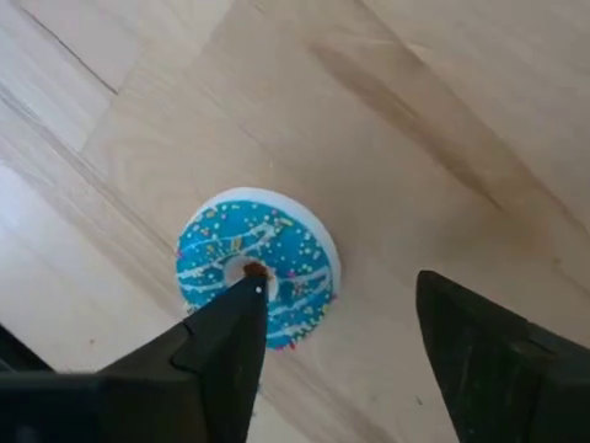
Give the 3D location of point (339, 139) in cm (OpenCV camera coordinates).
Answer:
(1.2, -2.3, 11.0)

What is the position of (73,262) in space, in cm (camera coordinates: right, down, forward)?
(-8.1, 1.5, 15.1)

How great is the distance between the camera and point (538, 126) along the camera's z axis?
95 millimetres

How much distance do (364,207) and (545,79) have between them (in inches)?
2.15

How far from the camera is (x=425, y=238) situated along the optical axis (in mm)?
112

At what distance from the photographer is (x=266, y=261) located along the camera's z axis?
106 millimetres

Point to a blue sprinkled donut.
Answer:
(257,266)

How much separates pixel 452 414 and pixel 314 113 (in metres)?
0.081

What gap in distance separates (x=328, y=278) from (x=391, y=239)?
0.023 metres

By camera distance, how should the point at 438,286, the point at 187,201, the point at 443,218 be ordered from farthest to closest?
the point at 187,201 > the point at 443,218 > the point at 438,286

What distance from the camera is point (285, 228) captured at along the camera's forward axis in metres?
0.102

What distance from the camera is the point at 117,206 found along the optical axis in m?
0.138

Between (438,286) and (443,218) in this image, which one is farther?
(443,218)

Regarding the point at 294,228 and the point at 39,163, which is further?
the point at 39,163

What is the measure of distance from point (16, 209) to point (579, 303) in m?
0.187

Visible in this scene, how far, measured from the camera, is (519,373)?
6.0 centimetres

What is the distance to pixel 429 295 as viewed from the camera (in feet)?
0.304

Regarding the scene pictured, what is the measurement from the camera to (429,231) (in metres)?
0.112
